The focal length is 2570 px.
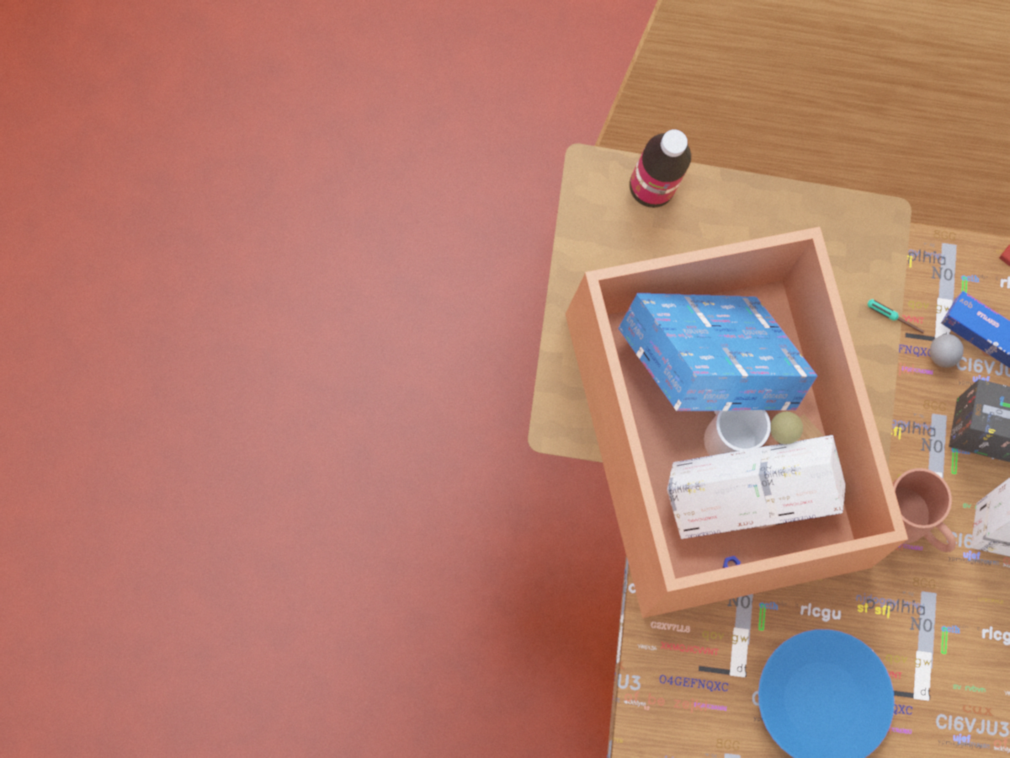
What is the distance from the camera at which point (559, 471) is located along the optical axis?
4.12 meters

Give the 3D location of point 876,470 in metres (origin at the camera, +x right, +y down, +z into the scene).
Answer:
(0.446, 0.110, 3.086)

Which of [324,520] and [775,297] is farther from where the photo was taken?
[324,520]

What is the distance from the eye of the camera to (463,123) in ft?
13.97

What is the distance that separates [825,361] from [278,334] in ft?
3.92

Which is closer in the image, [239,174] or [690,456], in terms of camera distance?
[690,456]

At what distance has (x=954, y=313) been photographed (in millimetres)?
3291

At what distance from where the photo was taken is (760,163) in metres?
4.05

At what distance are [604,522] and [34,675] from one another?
0.92m

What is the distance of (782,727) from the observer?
314.3 cm

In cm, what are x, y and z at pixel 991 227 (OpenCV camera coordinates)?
(79.5, -24.7, 420.9)

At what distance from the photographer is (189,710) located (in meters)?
3.94

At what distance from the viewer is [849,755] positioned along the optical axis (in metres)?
3.14

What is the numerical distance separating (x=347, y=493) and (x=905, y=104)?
1061 millimetres

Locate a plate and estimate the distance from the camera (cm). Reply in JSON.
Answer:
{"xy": [826, 696], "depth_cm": 316.9}

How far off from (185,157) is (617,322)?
1.17 meters

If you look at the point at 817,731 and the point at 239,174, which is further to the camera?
the point at 239,174

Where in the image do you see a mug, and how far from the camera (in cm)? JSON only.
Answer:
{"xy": [736, 431], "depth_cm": 324.3}

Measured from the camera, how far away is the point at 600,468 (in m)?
4.12
